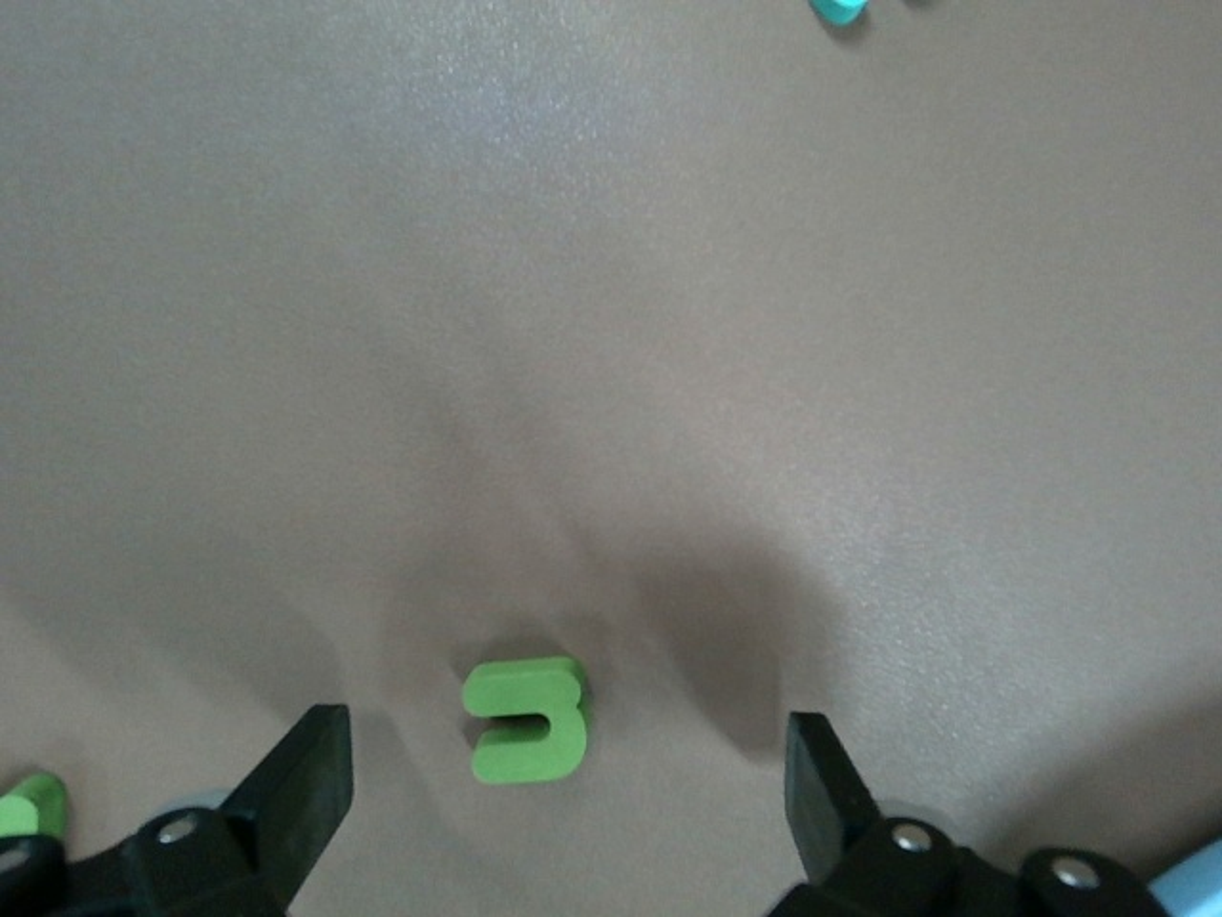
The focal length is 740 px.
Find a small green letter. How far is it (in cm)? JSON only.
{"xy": [537, 749], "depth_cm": 14.8}
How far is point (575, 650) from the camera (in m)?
0.154
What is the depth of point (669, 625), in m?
0.153
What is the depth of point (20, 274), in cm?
14.7
